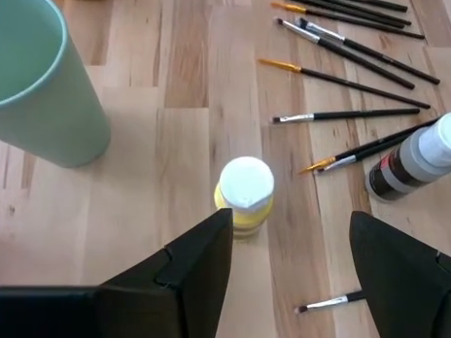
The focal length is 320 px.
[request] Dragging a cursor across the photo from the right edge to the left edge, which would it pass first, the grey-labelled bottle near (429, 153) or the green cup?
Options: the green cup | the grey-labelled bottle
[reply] the grey-labelled bottle
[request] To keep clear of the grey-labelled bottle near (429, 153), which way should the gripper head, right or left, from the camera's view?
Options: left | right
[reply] left
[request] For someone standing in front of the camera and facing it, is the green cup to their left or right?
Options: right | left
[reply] right
